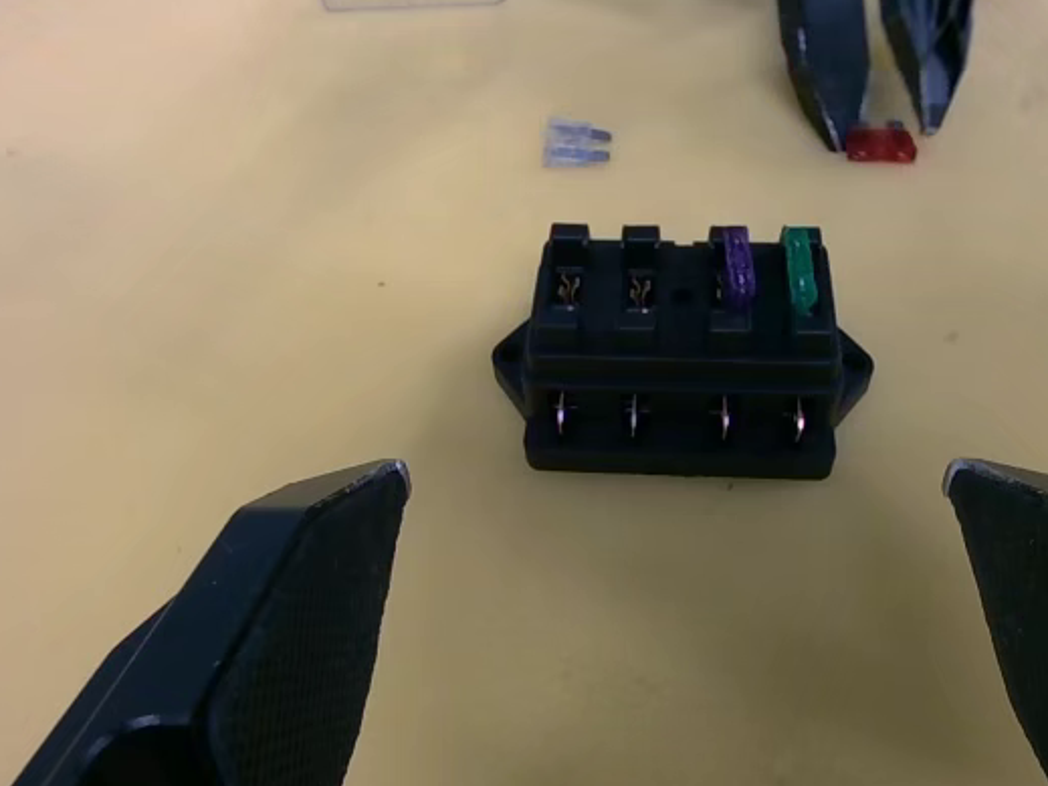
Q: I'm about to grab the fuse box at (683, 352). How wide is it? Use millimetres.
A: Roughly 49 millimetres
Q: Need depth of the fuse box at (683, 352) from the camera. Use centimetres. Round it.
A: Roughly 15 centimetres
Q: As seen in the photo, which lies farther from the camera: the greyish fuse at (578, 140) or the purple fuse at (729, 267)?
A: The greyish fuse
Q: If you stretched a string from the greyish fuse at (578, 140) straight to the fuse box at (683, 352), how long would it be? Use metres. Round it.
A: Roughly 0.11 metres
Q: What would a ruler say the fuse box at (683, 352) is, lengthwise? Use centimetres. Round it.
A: Roughly 8 centimetres
